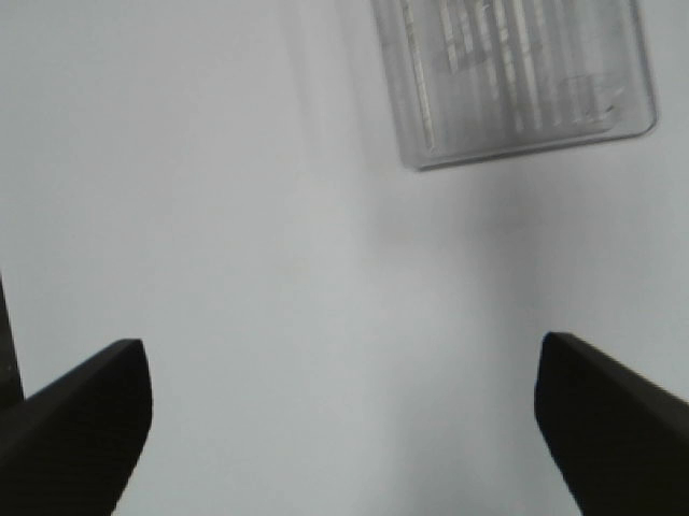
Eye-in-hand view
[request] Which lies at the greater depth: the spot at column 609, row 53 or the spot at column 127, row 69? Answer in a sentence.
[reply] Comparing how far the spot at column 609, row 53 and the spot at column 127, row 69 are from the camera, the farther is the spot at column 127, row 69.
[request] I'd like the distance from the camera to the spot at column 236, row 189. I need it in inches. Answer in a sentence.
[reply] In this image, the depth of the spot at column 236, row 189 is roughly 14.6 in.
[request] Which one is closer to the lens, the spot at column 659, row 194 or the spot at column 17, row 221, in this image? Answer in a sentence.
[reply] In the depth comparison of the spot at column 659, row 194 and the spot at column 17, row 221, the closer one is the spot at column 659, row 194.
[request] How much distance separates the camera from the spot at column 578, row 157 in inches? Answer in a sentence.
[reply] The spot at column 578, row 157 is at a depth of 12.9 in.
